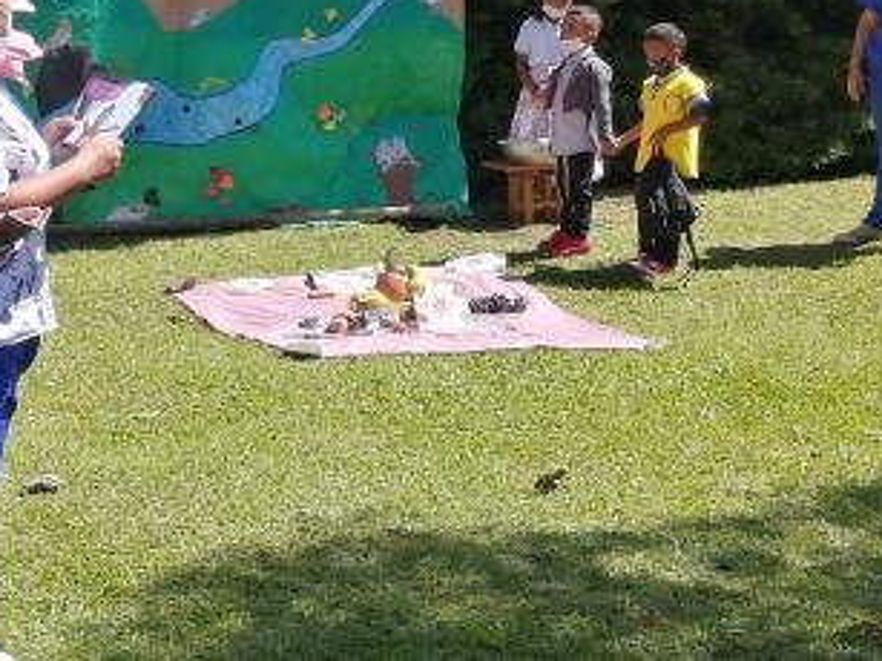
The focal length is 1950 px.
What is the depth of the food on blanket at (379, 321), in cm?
939.1
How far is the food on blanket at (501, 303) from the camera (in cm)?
969.5
